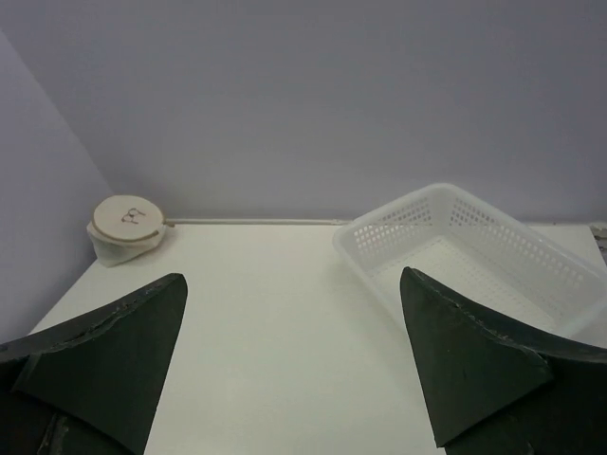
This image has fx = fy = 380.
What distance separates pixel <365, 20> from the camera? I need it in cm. Approximately 55.6 cm.
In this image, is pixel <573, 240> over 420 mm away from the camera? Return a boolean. True
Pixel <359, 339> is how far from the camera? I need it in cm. Approximately 60.7 cm.
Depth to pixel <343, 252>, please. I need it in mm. Approximately 612 mm.
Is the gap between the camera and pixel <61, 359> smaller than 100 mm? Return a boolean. True
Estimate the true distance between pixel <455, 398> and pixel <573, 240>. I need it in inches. Approximately 28.4 in.
